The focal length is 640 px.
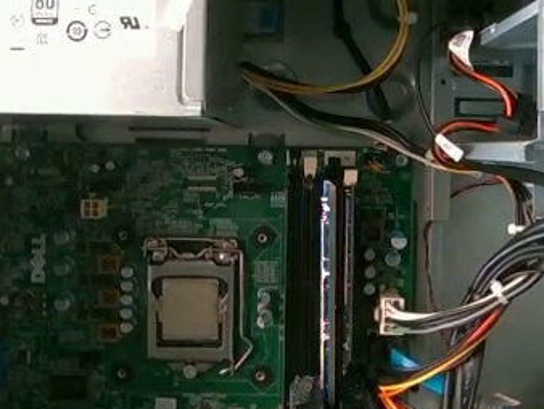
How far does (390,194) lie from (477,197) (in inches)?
2.05

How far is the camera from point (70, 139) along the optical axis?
1.159 ft

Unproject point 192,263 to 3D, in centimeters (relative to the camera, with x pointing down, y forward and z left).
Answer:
(3.1, 34.4, 4.2)

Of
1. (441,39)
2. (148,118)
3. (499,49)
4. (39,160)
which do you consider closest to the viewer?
(148,118)

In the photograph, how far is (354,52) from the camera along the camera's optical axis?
1.126 ft

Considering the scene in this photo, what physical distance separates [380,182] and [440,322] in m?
0.082

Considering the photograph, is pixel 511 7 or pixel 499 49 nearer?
pixel 511 7

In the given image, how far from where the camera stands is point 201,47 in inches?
7.86

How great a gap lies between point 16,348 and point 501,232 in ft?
0.900

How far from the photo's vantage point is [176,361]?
351mm

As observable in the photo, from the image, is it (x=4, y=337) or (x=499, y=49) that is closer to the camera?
(x=499, y=49)

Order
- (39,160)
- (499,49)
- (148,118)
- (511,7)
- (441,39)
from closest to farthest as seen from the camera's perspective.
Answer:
1. (148,118)
2. (511,7)
3. (499,49)
4. (441,39)
5. (39,160)

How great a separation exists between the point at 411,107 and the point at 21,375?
0.259 meters

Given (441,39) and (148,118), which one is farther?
(441,39)

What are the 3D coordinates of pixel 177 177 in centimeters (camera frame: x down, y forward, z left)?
(-1.5, 34.6, 5.0)

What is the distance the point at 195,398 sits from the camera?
0.354 metres

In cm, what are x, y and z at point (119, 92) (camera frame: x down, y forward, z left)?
(-3.6, 20.1, 4.8)

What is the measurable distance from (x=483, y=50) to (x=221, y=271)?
0.174m

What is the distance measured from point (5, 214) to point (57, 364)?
0.282 ft

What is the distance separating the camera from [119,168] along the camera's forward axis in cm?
34.6

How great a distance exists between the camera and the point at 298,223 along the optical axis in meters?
0.341

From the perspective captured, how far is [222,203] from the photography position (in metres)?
0.346

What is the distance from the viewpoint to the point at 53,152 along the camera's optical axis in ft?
1.137
